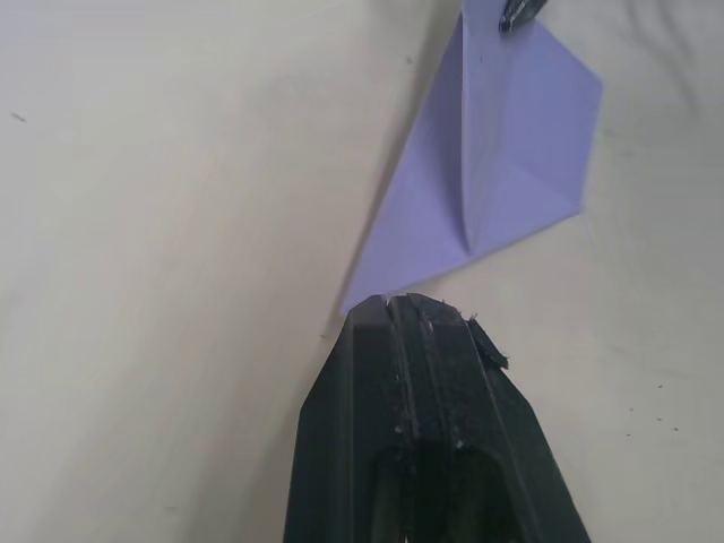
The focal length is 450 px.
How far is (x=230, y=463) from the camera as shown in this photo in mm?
100

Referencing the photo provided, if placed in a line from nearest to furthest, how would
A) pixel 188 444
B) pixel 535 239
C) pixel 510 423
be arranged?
pixel 510 423
pixel 188 444
pixel 535 239

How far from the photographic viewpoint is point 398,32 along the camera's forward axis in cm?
18.3

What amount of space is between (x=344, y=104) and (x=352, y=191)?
0.131ft

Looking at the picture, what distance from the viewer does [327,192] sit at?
0.140 metres

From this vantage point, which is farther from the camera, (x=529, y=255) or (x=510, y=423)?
(x=529, y=255)

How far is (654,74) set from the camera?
0.586 ft

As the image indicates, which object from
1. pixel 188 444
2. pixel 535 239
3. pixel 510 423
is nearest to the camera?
pixel 510 423

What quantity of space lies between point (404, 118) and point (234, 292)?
0.271 ft

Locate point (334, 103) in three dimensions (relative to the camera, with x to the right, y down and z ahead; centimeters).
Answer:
(-1.0, -6.0, 16.0)

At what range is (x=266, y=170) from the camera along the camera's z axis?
145 millimetres

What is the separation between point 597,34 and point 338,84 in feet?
0.371

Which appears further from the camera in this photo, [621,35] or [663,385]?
[621,35]

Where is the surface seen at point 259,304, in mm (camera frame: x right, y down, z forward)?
(-28, 9, 121)

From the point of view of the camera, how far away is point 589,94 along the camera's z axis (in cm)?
17.2

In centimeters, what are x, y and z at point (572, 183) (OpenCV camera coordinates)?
(7.1, -2.9, 14.9)

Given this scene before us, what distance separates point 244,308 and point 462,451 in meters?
0.080

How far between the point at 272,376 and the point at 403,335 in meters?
0.052

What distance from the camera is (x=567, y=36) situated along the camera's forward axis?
18.0 centimetres

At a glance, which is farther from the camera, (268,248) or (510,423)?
(268,248)

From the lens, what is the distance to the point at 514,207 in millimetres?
143

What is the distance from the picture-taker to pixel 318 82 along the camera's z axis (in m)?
0.167

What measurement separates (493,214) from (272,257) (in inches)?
2.75
